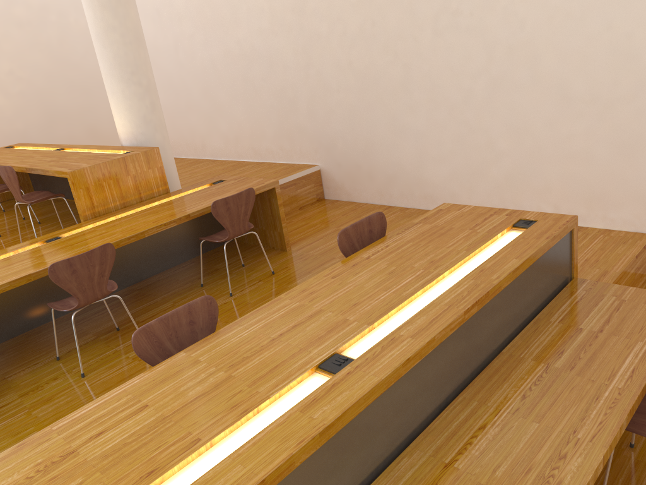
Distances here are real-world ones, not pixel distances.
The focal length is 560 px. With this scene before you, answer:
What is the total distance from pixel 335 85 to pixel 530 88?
6.30ft

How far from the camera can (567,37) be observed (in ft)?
12.5

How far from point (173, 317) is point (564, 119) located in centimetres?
318

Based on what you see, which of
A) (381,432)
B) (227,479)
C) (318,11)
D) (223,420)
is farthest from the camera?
(318,11)

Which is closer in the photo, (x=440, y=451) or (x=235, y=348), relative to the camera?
(x=440, y=451)

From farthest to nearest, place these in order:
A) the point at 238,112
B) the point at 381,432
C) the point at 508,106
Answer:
the point at 238,112, the point at 508,106, the point at 381,432

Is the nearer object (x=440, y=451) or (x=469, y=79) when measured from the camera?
(x=440, y=451)

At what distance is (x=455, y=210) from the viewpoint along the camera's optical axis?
3.11 meters

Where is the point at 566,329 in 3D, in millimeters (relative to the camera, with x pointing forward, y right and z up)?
(2386, 1040, -373)

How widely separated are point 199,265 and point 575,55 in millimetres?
3239

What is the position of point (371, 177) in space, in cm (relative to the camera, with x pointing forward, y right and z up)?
(547, 47, 64)

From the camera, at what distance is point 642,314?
241cm

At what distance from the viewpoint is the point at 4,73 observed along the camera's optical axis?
272 inches

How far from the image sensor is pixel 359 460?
1706 millimetres

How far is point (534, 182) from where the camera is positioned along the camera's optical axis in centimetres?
434

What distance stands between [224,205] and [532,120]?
2.36 meters

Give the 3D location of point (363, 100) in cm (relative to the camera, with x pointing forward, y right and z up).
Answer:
(520, 37, 132)

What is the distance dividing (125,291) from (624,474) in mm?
3509

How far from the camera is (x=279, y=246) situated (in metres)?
4.70

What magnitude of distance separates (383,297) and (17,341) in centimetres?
283

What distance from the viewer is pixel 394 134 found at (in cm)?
510

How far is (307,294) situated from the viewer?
2.37m

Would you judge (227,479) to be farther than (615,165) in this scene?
No
